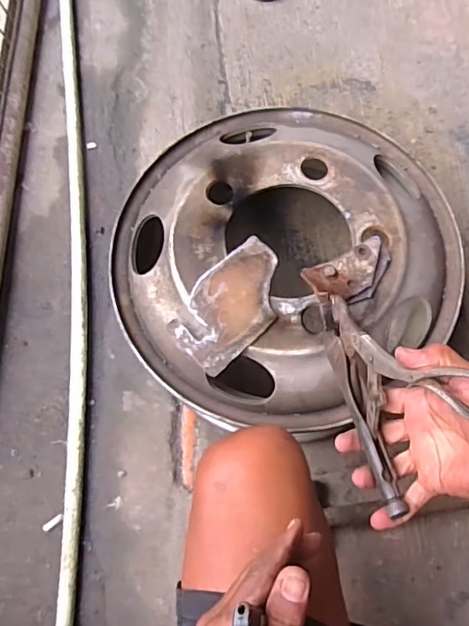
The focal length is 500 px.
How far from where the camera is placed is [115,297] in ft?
2.055

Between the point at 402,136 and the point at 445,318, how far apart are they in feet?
1.443

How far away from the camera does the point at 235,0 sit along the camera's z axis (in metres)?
0.992

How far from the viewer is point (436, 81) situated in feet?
2.923

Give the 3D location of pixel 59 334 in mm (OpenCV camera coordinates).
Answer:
(-266, 33, 823)

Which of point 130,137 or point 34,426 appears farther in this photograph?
point 130,137

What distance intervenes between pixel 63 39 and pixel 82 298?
20.83 inches

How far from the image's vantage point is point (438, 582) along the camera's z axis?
65.7 cm

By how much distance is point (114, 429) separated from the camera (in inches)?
29.96

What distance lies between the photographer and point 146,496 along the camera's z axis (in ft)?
2.357

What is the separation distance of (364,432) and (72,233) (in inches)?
23.96

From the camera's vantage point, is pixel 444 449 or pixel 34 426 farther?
pixel 34 426

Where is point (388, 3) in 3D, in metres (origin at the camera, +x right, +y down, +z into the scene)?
(0.313, -0.620, 0.951)

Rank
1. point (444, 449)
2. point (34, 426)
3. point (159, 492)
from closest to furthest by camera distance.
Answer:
point (444, 449) < point (159, 492) < point (34, 426)

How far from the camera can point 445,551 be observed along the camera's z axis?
666 millimetres

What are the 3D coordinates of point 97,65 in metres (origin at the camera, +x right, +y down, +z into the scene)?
(-0.249, -0.471, 0.975)

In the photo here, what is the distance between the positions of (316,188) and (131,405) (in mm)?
414

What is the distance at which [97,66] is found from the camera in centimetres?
97.3

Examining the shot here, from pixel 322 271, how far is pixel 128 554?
1.546 feet

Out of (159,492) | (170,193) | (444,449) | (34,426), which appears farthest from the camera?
(34,426)

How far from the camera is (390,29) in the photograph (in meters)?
0.932

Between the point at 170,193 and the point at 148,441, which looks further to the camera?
the point at 148,441

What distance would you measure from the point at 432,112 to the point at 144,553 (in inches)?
34.03
